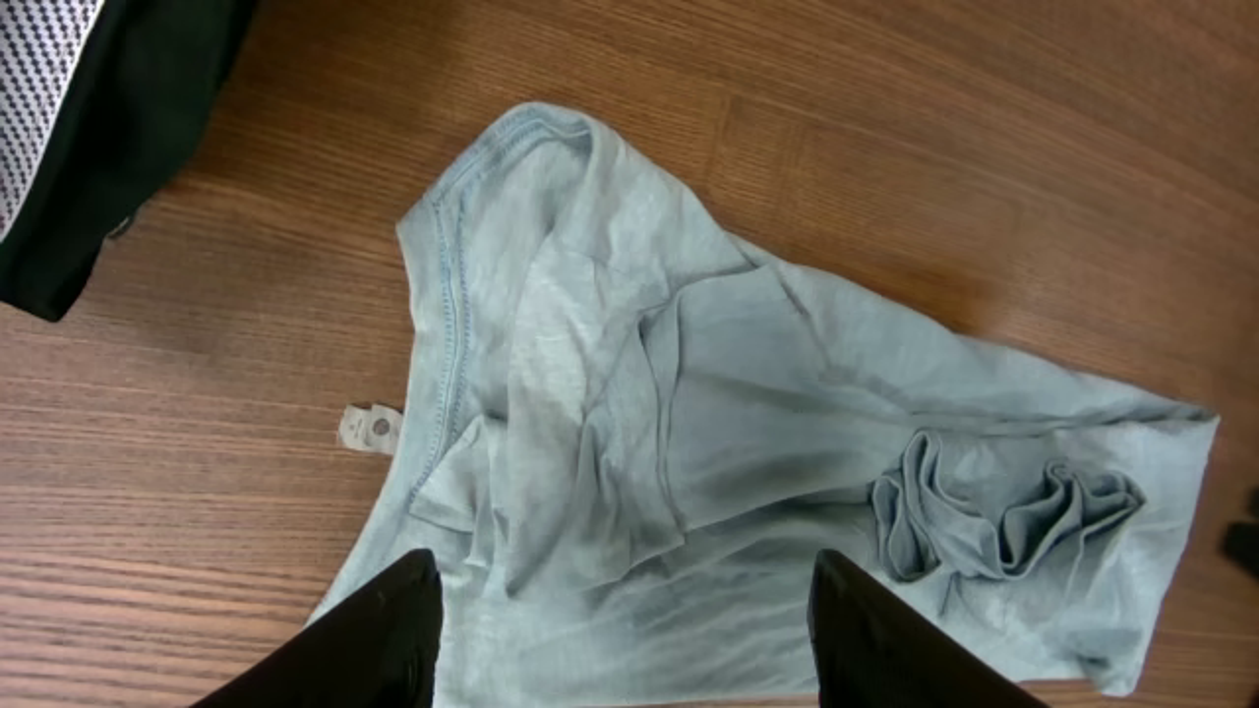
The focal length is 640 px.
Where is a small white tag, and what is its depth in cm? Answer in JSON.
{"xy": [368, 429], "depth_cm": 23.9}
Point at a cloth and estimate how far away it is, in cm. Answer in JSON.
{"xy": [693, 415], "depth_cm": 27.9}
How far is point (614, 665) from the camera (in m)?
0.29
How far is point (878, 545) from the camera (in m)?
0.31
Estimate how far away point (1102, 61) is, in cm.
31.5
